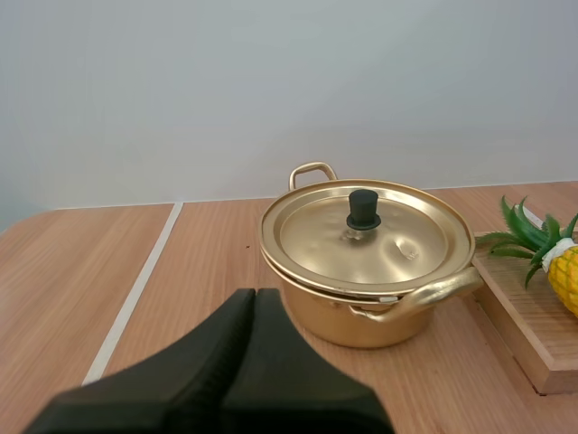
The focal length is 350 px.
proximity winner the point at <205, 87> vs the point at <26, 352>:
the point at <26, 352>
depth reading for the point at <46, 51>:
393 mm
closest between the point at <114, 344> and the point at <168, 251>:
the point at <114, 344>
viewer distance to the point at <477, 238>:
351 mm
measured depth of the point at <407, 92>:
430 mm
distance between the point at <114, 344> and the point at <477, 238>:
349 mm
